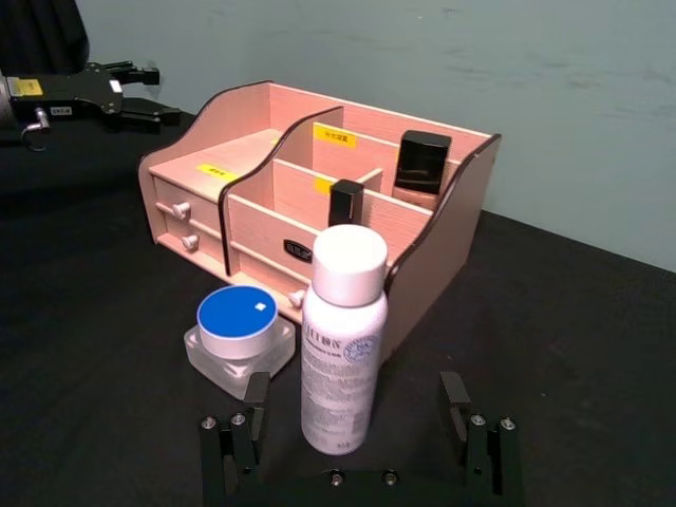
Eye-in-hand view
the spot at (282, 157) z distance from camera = 38.5 centimeters
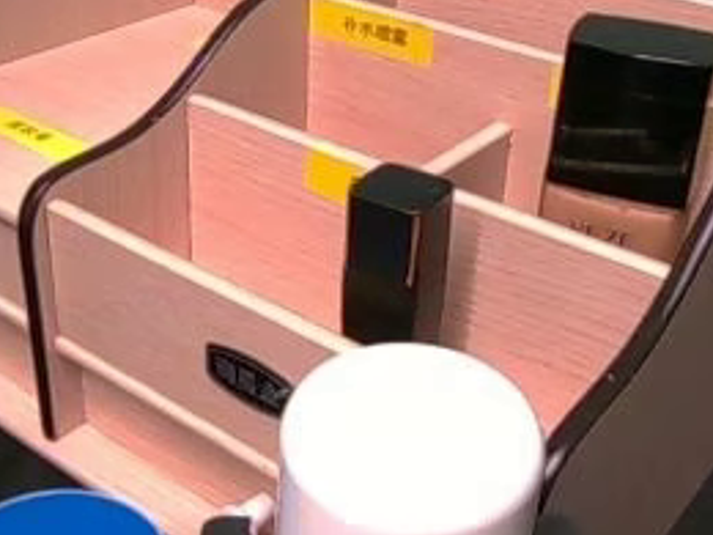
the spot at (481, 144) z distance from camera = 32.4 centimeters
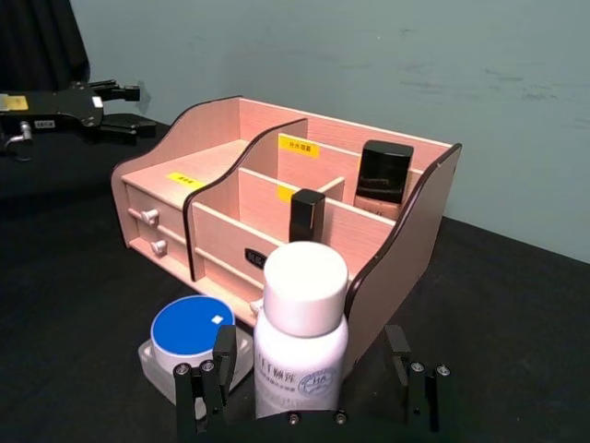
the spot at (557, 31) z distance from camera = 36.2 centimeters
